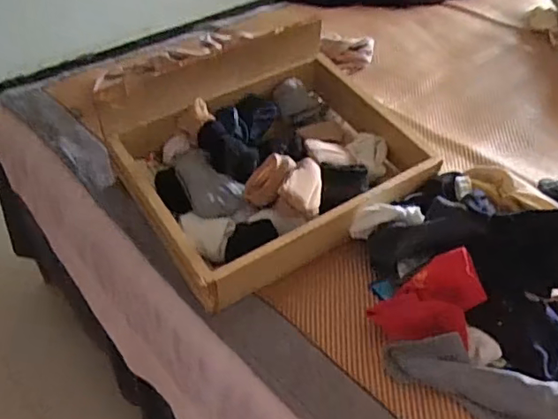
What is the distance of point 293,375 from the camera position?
59.9 centimetres

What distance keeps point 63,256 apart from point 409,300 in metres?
0.63

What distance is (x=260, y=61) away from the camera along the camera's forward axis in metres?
0.83

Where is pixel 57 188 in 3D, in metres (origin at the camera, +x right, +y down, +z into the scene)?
(-0.367, -0.034, 0.899)

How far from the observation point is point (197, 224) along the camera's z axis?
2.334 feet

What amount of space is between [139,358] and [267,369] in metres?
0.30

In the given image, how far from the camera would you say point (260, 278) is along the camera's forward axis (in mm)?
654

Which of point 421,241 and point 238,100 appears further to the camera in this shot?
point 238,100

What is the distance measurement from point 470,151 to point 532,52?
1.361 feet

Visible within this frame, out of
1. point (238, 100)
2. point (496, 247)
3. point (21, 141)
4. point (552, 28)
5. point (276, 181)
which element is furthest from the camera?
point (552, 28)

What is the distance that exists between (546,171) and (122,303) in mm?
680

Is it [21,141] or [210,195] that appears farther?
[21,141]

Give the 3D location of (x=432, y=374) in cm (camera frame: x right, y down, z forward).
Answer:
(16.0, 17.2, 56.7)

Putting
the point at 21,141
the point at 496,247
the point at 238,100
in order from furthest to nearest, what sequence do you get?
the point at 21,141
the point at 238,100
the point at 496,247

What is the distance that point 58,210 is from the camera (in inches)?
36.23

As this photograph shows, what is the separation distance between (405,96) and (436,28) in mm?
302

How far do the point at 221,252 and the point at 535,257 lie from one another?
36.8cm

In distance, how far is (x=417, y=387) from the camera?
22.21 inches

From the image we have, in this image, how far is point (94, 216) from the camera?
82.2cm

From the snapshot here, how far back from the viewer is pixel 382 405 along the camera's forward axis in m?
0.56

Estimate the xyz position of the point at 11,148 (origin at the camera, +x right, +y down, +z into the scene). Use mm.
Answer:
(-499, -115, 1013)

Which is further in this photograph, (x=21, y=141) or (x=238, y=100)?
(x=21, y=141)

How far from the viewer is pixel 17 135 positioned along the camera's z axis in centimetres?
97.8
